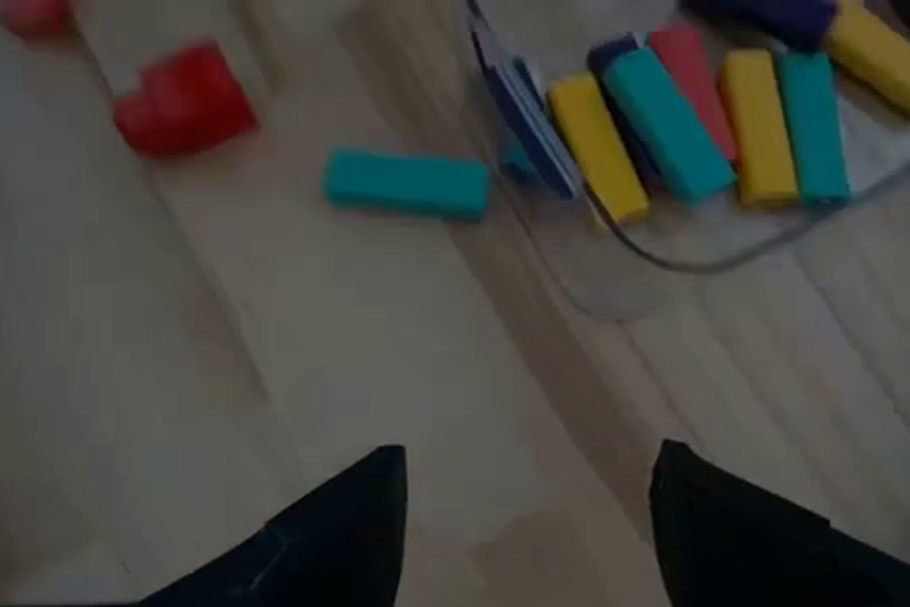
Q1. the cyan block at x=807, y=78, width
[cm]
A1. 2.5 cm

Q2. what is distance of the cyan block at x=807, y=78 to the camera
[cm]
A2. 31.4 cm

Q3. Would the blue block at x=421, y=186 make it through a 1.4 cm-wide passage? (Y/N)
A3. N

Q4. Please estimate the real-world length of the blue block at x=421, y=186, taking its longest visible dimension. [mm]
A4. 75 mm

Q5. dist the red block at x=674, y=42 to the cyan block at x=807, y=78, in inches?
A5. 2.7 in

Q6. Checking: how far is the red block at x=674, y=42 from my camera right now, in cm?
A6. 31.4 cm

